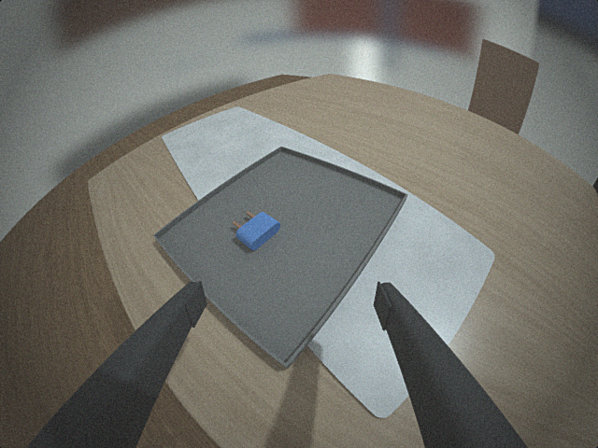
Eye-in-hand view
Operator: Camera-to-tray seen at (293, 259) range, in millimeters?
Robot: 212 mm.
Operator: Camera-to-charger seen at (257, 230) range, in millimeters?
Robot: 220 mm.
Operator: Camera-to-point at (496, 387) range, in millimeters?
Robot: 109 mm.
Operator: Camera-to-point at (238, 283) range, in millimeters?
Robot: 196 mm.
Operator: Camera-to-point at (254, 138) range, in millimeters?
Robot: 398 mm.
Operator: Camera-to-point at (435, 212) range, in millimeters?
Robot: 249 mm.
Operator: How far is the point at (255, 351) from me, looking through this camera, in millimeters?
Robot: 159 mm.
